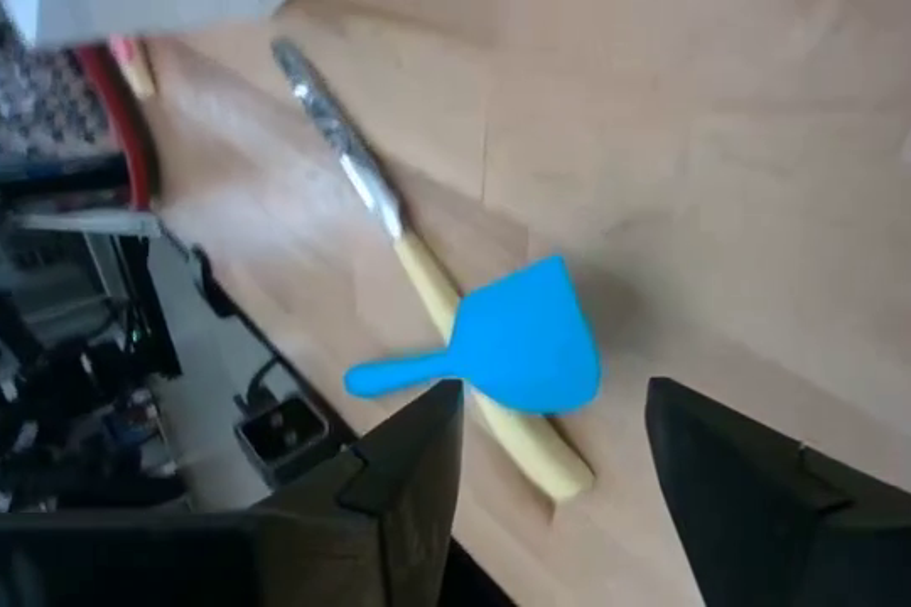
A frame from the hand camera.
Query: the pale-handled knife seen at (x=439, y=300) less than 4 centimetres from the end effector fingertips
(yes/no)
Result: No.
